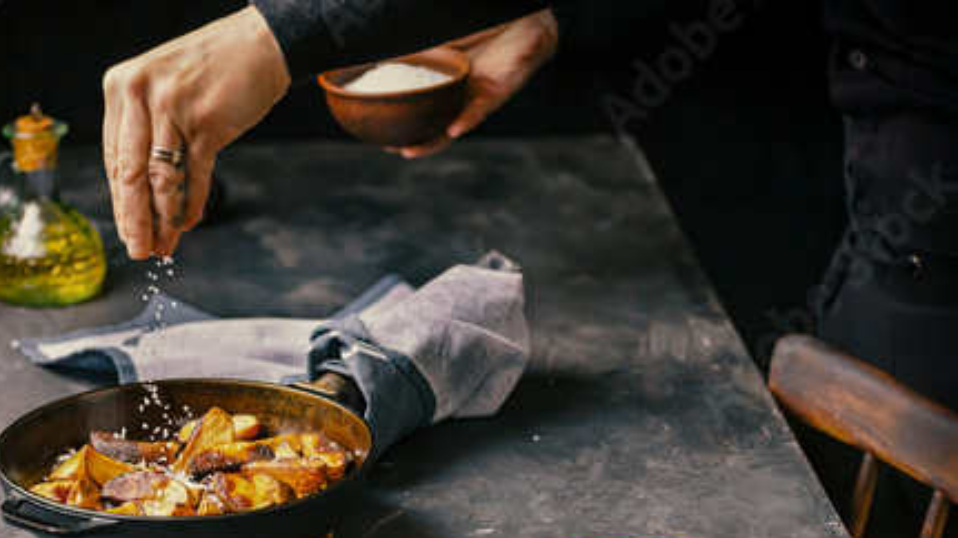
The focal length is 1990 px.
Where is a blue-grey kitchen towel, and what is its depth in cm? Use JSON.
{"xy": [358, 343], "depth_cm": 146.3}
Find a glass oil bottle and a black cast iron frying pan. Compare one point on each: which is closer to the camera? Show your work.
Glass oil bottle: pixel (38, 225), depth ~ 169.4 cm
Black cast iron frying pan: pixel (198, 530), depth ~ 120.2 cm
Depths: 120.2 < 169.4
Answer: black cast iron frying pan
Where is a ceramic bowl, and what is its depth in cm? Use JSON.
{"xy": [401, 105], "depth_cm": 167.1}
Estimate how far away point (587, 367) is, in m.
1.598
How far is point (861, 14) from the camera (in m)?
1.668
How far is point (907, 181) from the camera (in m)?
1.662
